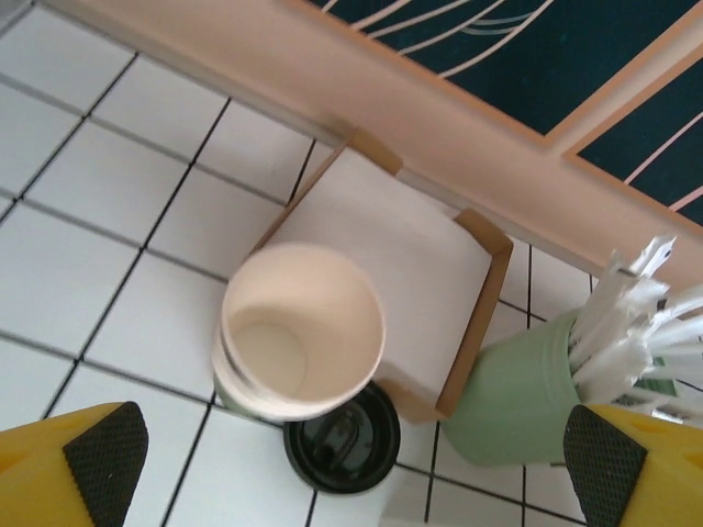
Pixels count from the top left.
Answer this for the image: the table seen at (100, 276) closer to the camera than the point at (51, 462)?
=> no
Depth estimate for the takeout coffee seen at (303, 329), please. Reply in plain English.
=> It's 31.1 centimetres away.
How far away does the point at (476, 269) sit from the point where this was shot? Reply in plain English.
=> Close to 45.7 centimetres.
